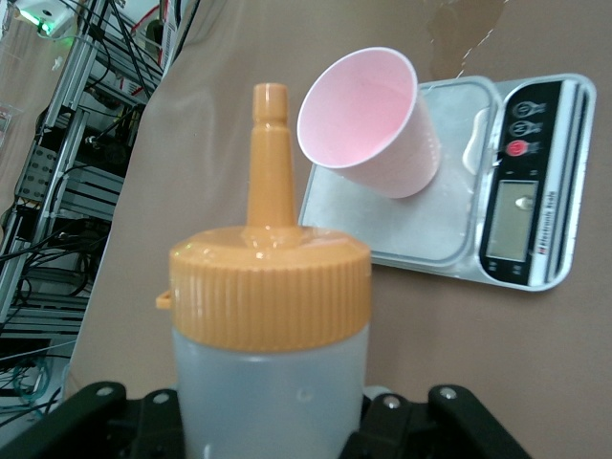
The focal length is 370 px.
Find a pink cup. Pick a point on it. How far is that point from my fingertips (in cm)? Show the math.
Where the fingertips would meet: at (284, 366), depth ≈ 16.4 cm
Pink cup: at (364, 123), depth ≈ 26.7 cm
Forward = object depth − fingertip depth = 26.7 − 16.4 = 10.3 cm
Right of the fingertips ≈ 5.1 cm
Down from the fingertips ≈ -13.7 cm
Total distance = √(forward² + right² + down²) = √(10.3² + 5.1² + (-13.7)²) = 17.9 cm
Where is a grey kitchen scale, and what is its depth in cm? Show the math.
Pixel: (493, 220)
Edge pixels: (430, 271), (464, 77)
Apparent span = √((464 − 430)² + (271 − 77)²) = 197 px
Real span ≈ 14.3 cm
Depth = focal length × real span ÷ apparent span = 370 × 14.3 ÷ 197 = 26.9 cm
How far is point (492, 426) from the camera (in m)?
0.087
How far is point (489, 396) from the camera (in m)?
0.241
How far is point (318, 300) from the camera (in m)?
0.070
